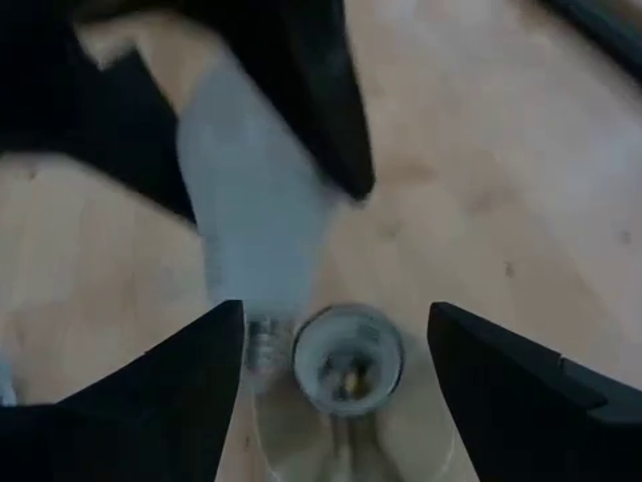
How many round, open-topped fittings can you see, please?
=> Just one.
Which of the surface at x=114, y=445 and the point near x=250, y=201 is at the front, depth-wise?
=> The surface at x=114, y=445.
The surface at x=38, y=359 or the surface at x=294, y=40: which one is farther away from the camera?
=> The surface at x=38, y=359.
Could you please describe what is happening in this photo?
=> Dark gripper parts reach in from the edges, and a pale, whitish object with a threaded-looking end is between two of them. Beside that end is a round, open-topped fitting with a shiny rim, mounted on a pale base. Everything is above a light wooden surface, and much of the view is blurry.
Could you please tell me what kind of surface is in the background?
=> It is a light brown wooden surface with a few darker knots.
